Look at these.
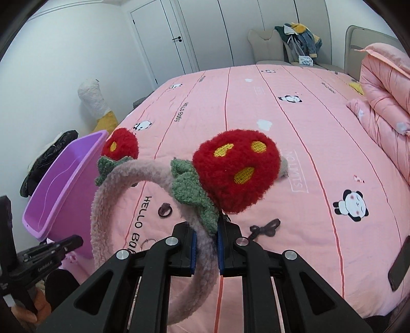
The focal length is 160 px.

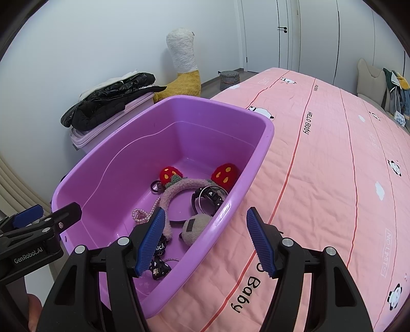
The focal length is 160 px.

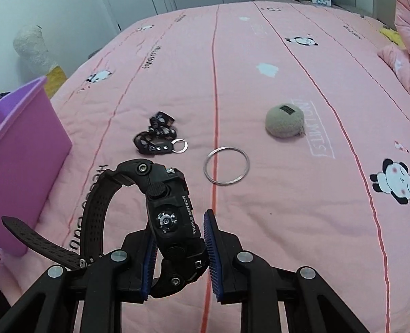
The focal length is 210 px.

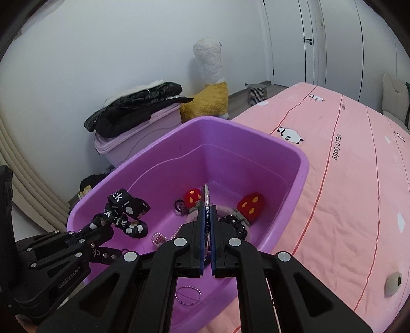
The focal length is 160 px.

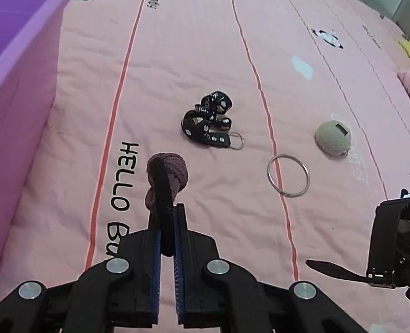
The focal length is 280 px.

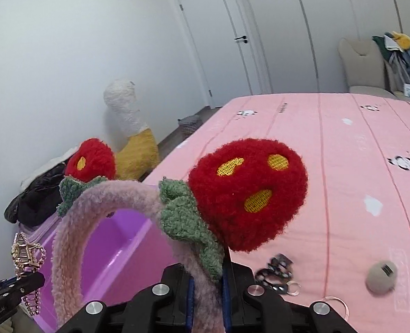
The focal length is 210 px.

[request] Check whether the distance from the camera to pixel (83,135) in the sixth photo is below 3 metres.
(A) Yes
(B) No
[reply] (A) Yes
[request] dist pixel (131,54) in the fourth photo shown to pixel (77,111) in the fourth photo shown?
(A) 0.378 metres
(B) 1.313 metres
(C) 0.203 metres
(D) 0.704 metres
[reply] (D) 0.704 metres
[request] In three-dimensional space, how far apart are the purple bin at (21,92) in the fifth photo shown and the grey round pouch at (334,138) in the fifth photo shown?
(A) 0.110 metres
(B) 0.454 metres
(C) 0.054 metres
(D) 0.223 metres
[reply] (B) 0.454 metres
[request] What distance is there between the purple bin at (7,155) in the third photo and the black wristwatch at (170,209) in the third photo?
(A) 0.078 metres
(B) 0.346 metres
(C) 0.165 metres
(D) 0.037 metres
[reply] (B) 0.346 metres
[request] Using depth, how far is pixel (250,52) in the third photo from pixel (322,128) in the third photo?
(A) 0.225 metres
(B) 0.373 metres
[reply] (B) 0.373 metres
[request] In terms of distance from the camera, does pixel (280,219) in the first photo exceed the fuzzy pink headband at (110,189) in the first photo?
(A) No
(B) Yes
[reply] (B) Yes
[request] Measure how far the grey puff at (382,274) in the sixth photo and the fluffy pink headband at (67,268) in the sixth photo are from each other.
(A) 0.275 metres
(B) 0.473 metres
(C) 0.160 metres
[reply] (B) 0.473 metres
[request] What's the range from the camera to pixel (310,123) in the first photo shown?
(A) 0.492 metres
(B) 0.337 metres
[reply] (A) 0.492 metres
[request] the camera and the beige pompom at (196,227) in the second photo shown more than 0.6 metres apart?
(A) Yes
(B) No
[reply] (B) No
